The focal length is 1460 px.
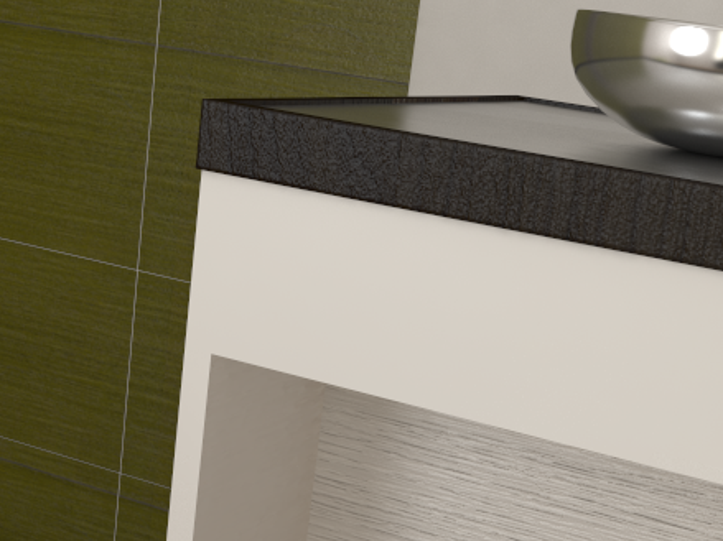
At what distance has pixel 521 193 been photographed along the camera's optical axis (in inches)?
39.7

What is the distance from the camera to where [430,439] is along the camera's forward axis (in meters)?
1.29

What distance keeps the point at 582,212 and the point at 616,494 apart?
331 millimetres

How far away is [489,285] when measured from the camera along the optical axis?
103cm

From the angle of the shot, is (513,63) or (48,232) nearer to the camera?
(513,63)

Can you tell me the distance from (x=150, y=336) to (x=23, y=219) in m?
0.37

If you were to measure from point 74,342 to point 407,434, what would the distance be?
171 centimetres

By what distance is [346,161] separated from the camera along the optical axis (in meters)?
1.07

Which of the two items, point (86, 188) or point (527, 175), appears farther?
point (86, 188)

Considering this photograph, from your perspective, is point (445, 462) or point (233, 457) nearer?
point (233, 457)

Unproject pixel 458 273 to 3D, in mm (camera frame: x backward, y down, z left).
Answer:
(-1042, 3, -69)

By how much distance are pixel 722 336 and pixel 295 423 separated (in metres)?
0.46

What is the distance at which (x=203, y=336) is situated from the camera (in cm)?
115

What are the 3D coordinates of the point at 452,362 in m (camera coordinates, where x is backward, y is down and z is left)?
(-1.05, 0.07, -0.07)

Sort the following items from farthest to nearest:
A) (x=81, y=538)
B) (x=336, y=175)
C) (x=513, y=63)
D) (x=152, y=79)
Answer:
(x=81, y=538), (x=152, y=79), (x=513, y=63), (x=336, y=175)

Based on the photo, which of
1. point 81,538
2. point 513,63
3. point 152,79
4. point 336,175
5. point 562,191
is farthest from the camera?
point 81,538

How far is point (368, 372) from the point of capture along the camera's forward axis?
108 centimetres

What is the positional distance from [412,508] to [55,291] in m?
1.74

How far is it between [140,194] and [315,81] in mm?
434

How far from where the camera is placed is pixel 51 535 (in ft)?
9.80

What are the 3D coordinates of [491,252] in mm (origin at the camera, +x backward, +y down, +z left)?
(-1028, -12, -91)

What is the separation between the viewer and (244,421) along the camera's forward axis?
121 cm

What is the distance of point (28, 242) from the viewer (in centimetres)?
293
